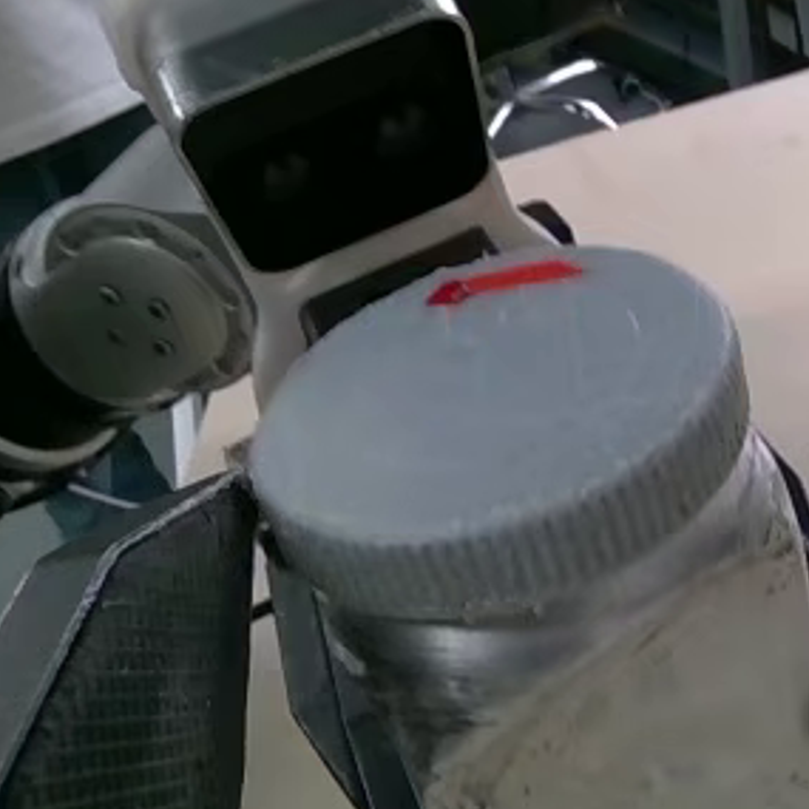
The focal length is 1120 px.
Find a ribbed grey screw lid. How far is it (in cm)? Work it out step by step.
Position in the image: (532, 413)
Opposite edges: (277, 531), (735, 331)
Span in pixels = sqrt((735 - 277)**2 + (531 - 331)**2) = 500 px
Physical span ~ 4.4 cm
Distance from the camera = focal length * physical span / span in pixels = 1120 * 4.4 / 500 = 9.9 cm
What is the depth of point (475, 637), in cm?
9.5
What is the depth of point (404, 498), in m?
0.09
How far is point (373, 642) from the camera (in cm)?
10.1
